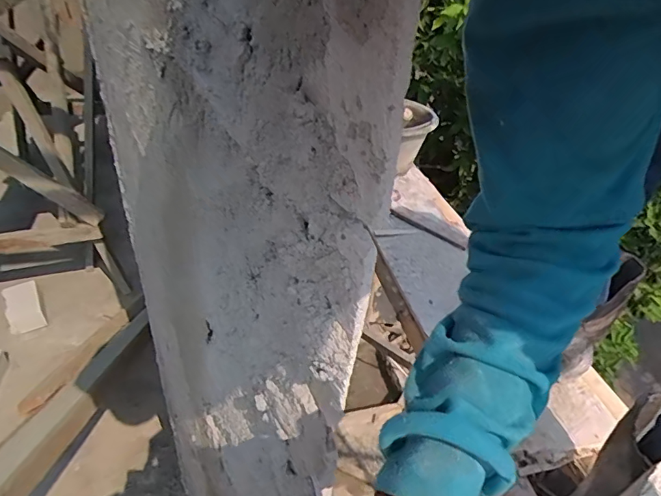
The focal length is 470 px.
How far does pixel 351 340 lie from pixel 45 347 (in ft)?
5.197

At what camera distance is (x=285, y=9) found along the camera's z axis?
232 mm

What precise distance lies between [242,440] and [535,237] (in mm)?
415

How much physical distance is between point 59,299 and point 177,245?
56.23 inches

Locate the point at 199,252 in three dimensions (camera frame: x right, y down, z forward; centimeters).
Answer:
(-12.9, 0.4, 47.5)

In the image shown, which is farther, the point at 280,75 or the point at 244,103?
the point at 244,103

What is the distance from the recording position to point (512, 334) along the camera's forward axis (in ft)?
0.871

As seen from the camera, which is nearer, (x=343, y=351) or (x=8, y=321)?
(x=343, y=351)

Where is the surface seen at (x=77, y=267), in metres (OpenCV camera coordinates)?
(-0.969, 0.074, 1.865)

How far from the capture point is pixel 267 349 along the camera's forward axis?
398 mm

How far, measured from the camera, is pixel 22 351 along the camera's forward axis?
59.65 inches

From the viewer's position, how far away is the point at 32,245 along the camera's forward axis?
153.6 centimetres

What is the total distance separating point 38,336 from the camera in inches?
62.15

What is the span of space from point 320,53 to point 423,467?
21.1 cm

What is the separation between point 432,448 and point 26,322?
1721 millimetres

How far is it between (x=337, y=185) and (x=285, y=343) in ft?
0.516

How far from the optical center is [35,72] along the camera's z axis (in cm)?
166.1

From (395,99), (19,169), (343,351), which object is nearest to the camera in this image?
(395,99)

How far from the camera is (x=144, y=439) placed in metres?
1.375

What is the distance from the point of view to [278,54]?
26.5 cm

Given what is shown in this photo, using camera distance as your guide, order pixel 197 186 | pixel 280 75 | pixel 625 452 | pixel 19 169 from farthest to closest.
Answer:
pixel 19 169 → pixel 625 452 → pixel 197 186 → pixel 280 75

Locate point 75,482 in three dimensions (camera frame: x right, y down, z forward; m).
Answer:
(-0.656, 0.604, 1.250)
